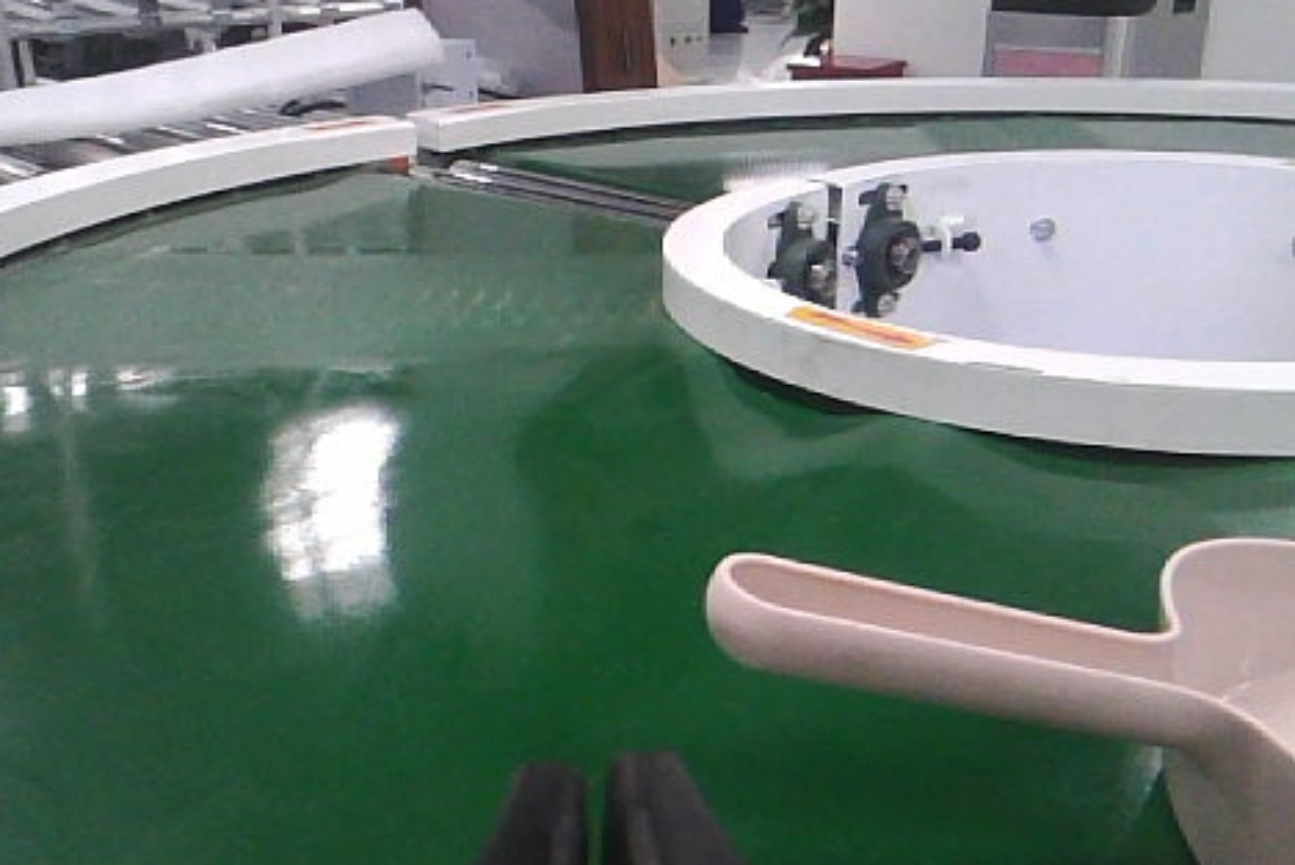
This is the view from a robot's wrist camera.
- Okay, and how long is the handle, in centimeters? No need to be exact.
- 12 cm
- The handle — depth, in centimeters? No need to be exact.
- 31 cm
